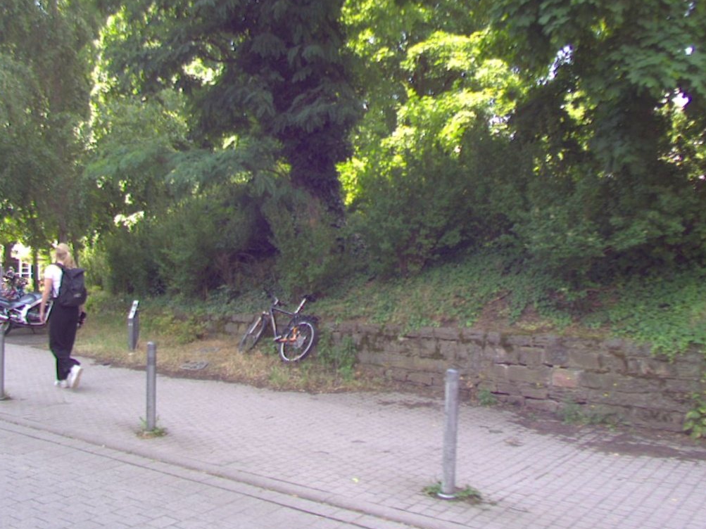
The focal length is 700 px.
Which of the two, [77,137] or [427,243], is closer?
[427,243]

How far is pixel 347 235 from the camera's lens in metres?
10.6

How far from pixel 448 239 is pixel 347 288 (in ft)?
5.96

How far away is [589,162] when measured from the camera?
8.08m

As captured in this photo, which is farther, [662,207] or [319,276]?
[319,276]

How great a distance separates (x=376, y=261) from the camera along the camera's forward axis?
11.2 m

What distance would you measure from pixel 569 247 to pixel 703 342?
4.79 feet

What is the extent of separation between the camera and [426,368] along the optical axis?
8202 mm

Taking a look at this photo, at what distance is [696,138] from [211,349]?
7317 millimetres

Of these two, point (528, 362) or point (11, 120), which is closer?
point (528, 362)

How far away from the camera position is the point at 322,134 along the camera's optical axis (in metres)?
11.3

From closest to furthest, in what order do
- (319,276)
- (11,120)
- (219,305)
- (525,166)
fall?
1. (525,166)
2. (319,276)
3. (219,305)
4. (11,120)

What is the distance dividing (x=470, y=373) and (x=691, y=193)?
2.81m

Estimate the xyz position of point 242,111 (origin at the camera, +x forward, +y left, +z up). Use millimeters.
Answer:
(11062, 1767, 2367)

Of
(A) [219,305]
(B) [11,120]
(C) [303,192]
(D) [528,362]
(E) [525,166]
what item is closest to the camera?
(D) [528,362]

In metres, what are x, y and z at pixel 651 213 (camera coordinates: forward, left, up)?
(6.77, -2.79, 0.47)

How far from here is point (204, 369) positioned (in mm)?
9802

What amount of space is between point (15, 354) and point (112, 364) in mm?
2515

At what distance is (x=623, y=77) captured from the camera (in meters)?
6.03

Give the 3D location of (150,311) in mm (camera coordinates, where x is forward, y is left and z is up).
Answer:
(14185, 4148, -930)

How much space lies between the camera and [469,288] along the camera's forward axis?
29.2 ft

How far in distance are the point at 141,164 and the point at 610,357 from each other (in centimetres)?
649

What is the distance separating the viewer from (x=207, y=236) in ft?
43.3
